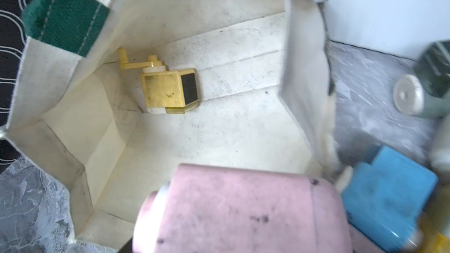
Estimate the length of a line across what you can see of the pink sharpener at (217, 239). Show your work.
Actual span ≈ 7.2 cm
Opposite edges: (132, 239), (350, 239)
Span in the image = 350 − 132 = 218 px
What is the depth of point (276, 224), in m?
0.06
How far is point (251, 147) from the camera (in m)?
0.30
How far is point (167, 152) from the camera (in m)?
0.32
